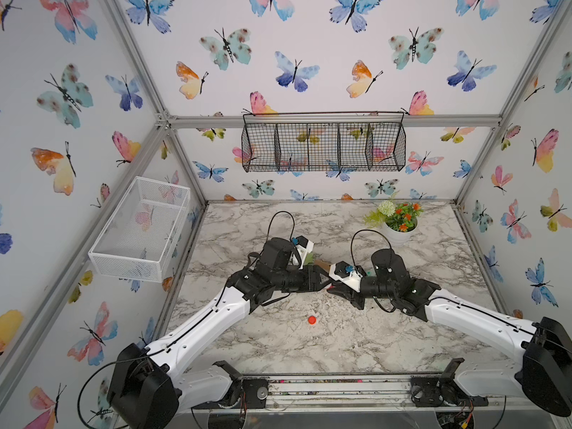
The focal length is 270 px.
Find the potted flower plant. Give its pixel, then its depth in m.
(397, 221), 0.995 m
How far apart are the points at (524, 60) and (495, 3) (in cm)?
20.3
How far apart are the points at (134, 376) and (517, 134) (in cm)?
122.0
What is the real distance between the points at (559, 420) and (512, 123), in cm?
90.1
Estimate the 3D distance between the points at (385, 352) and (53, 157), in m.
0.98
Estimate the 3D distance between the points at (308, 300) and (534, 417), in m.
0.70
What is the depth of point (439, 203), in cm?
123.6
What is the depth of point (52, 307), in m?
0.51
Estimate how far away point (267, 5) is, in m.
0.72
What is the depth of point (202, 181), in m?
1.18
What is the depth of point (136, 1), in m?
0.71
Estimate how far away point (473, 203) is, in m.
1.18
